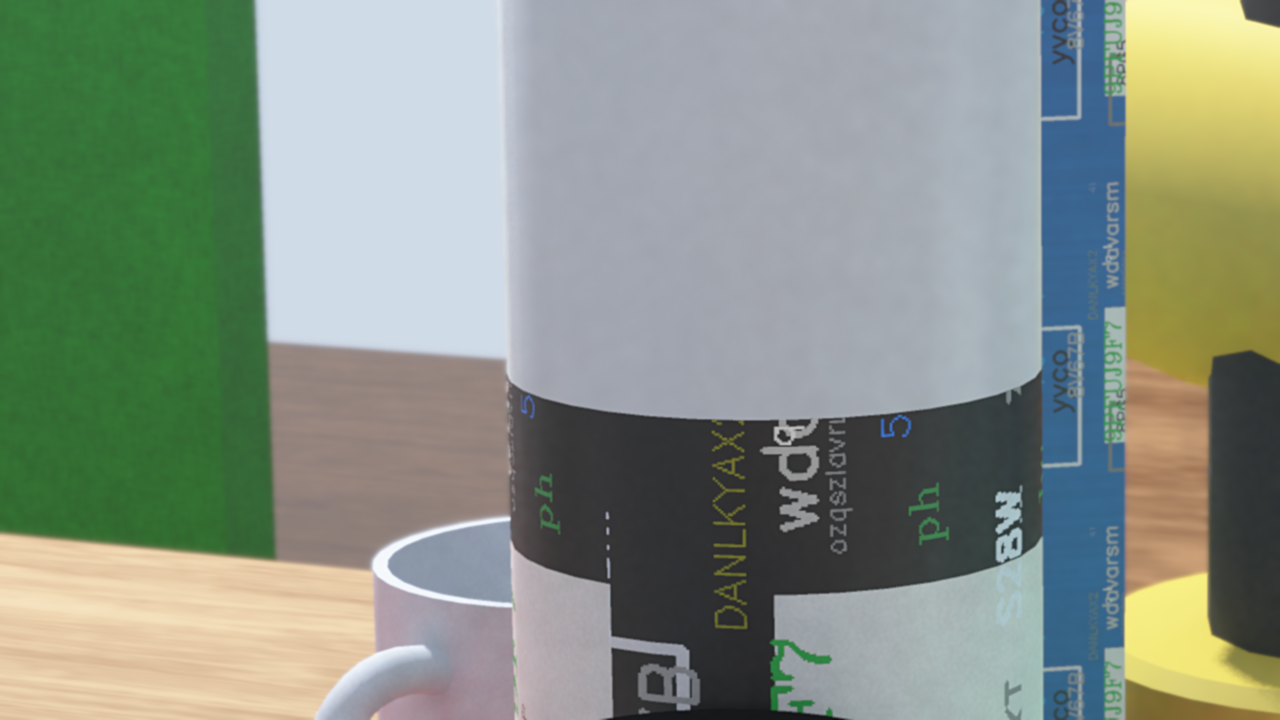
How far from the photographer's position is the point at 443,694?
0.879 meters

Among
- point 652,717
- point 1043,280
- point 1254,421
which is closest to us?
point 652,717

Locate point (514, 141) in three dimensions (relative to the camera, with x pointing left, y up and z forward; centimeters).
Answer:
(2.0, 3.5, 69.1)

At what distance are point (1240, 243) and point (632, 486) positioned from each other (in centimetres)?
31.9

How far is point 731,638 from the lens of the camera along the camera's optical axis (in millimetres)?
677

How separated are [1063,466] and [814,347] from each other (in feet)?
0.801

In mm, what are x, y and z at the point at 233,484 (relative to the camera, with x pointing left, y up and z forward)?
(302, -92, 3210)

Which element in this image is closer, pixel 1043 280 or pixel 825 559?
pixel 825 559

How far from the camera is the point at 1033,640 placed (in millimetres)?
706

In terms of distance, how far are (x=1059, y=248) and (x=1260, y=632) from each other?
14.2 centimetres

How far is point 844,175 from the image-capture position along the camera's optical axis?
66.4cm

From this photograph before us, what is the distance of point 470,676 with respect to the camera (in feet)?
2.869

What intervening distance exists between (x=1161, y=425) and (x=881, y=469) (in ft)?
7.249

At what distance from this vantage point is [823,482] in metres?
0.672

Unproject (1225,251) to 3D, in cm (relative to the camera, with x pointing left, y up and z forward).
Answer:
(-13.1, 2.4, 97.0)

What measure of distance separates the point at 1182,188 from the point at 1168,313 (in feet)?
0.111

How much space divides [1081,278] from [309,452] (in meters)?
4.628

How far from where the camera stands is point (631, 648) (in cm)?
68.4

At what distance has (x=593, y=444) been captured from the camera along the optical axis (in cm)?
68.2

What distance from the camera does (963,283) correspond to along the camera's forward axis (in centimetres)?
67.7

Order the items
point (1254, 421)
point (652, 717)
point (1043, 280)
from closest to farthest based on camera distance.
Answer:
1. point (652, 717)
2. point (1043, 280)
3. point (1254, 421)

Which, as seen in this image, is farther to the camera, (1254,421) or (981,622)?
(1254,421)
